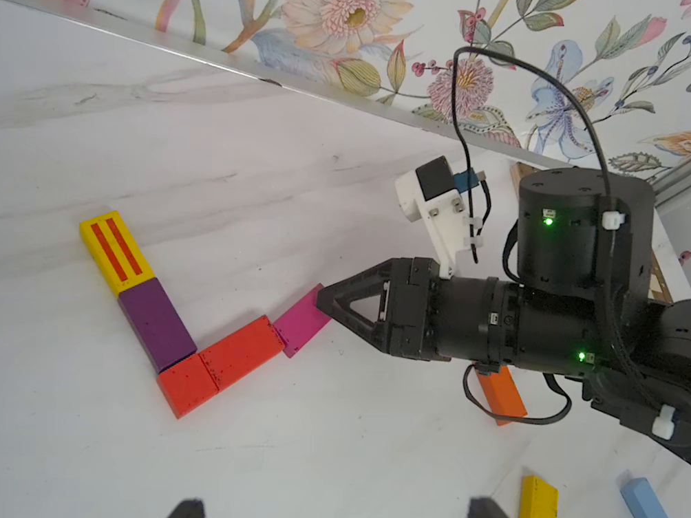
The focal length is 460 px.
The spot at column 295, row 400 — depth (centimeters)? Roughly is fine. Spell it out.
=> thirty-six centimetres
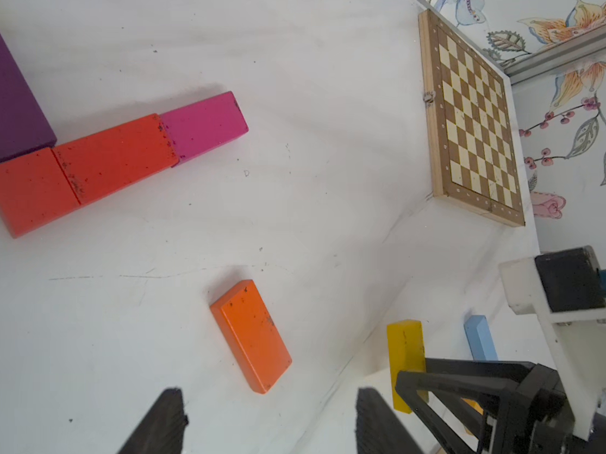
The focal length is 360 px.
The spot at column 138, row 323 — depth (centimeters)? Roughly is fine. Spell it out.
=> twenty centimetres
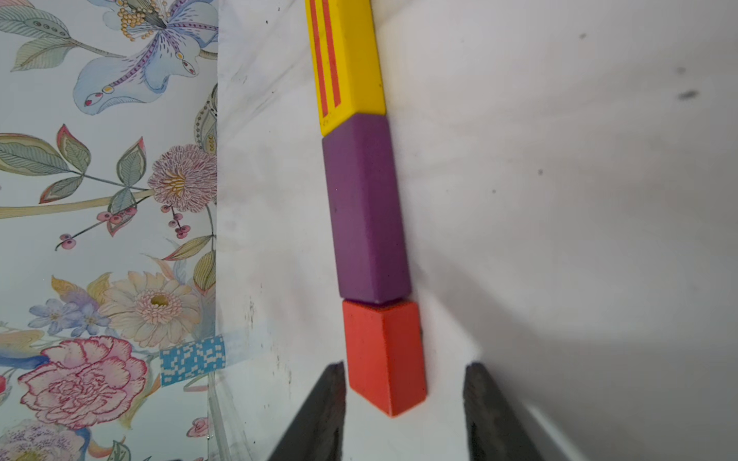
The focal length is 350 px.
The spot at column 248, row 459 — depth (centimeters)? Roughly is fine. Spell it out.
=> thirty-nine centimetres
